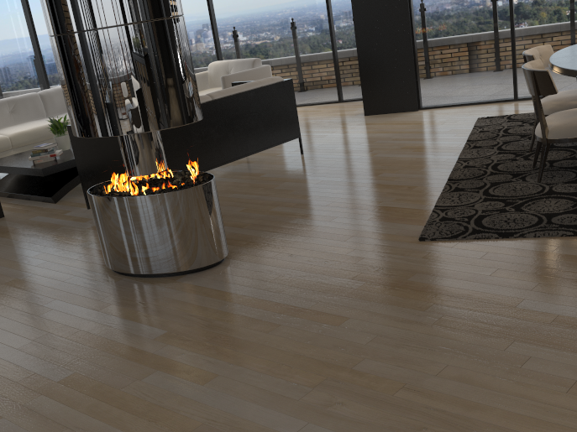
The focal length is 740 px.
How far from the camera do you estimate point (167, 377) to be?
3256mm

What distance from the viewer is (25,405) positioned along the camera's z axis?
126 inches

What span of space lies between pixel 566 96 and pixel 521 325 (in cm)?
318

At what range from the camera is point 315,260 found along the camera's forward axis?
14.5 ft

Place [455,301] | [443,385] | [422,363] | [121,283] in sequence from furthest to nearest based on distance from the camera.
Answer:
[121,283] > [455,301] > [422,363] > [443,385]

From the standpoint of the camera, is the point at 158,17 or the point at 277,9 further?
the point at 277,9

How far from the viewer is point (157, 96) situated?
4.20 m

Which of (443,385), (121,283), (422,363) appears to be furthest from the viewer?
(121,283)

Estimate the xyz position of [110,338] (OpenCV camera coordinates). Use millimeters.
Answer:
(-909, 627, 3761)

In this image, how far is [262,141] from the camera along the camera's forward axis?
698 cm

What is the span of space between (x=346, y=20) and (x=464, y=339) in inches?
298

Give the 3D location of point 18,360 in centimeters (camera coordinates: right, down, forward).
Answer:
(-135, 72, 367)

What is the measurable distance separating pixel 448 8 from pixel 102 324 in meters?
6.03

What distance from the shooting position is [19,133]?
332 inches

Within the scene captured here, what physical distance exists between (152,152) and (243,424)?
2182mm

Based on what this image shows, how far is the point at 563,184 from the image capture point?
505 cm

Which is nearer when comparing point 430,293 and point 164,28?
point 430,293

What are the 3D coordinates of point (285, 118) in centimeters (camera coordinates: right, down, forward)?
(-2, -93, 720)

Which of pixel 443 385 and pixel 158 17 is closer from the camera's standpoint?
pixel 443 385

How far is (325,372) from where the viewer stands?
3.08 m

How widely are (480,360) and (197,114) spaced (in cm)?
224

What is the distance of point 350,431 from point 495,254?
5.88ft

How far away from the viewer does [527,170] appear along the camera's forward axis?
18.2 ft
